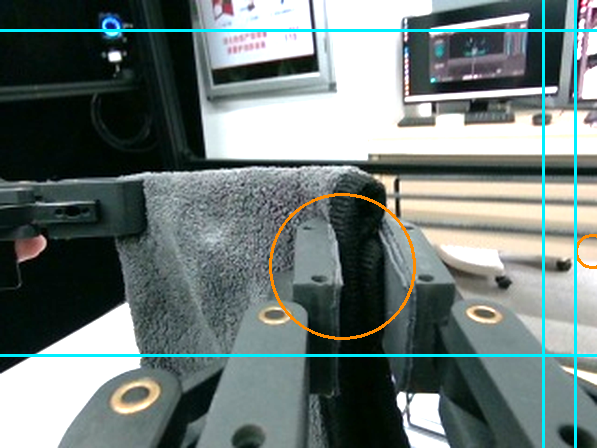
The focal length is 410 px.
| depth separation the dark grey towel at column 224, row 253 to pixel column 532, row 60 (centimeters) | 135 |
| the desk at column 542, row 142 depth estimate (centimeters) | 119 |
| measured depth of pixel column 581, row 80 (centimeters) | 141 |
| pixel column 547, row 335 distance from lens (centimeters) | 143 |
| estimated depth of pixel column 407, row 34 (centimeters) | 172 |
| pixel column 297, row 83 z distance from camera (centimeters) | 156 |
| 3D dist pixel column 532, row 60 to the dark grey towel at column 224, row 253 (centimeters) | 175 |
